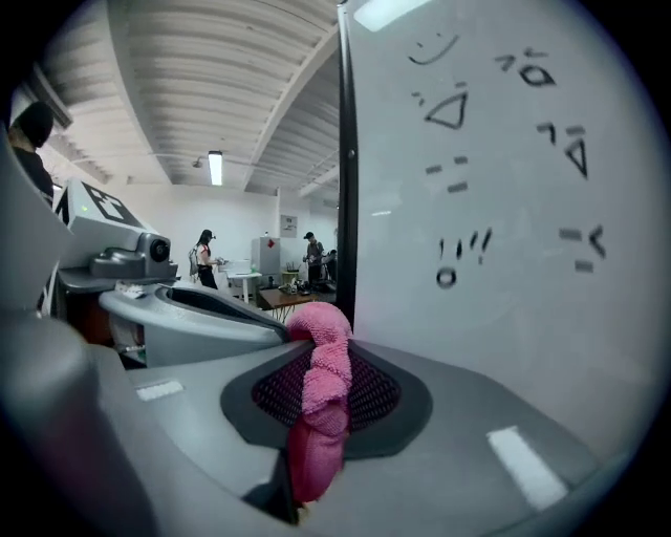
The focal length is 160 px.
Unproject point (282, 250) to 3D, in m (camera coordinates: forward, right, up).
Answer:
(3.626, -1.231, 0.340)

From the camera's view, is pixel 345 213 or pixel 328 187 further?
pixel 328 187

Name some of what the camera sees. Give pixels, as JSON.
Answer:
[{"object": "cloth", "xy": [322, 379]}]

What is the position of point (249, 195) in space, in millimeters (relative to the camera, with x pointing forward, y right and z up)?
(3281, -2005, 1612)

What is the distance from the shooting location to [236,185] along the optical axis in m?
2.976

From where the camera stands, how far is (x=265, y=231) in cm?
353.1

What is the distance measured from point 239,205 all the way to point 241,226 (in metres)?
0.493

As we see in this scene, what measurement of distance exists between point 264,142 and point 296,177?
4.081 ft

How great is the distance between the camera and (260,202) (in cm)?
344.3

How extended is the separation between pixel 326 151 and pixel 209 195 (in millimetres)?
2681

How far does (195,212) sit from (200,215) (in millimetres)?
140

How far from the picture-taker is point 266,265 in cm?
310.5

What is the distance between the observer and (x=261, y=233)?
11.417 ft

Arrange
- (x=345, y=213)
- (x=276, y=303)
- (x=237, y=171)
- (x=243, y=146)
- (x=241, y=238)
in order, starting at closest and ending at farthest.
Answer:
(x=345, y=213)
(x=276, y=303)
(x=243, y=146)
(x=237, y=171)
(x=241, y=238)

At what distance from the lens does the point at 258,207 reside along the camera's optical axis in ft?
11.221

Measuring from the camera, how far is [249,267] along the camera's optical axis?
281.9 centimetres

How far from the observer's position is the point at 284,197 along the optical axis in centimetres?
360.2

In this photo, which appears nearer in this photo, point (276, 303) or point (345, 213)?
point (345, 213)
